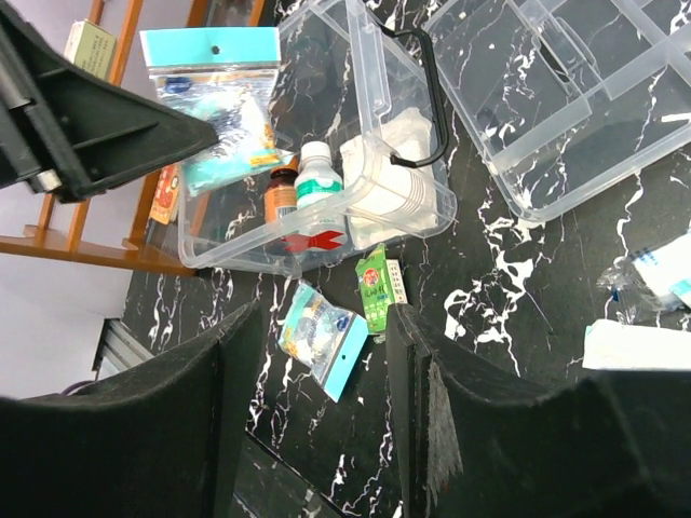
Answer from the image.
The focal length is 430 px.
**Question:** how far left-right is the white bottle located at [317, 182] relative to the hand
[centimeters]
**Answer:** That's 1.4 cm to the left.

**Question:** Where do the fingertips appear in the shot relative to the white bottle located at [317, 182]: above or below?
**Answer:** In the shot, the fingertips are below the white bottle located at [317, 182].

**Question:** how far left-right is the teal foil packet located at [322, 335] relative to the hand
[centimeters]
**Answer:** That's 1.2 cm to the left.

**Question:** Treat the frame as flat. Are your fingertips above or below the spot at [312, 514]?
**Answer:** In the frame, the fingertips are above the spot at [312, 514].

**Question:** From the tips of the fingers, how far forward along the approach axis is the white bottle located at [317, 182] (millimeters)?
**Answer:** Roughly 221 mm.

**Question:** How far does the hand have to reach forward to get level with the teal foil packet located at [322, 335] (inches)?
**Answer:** About 4.7 in along the axis.

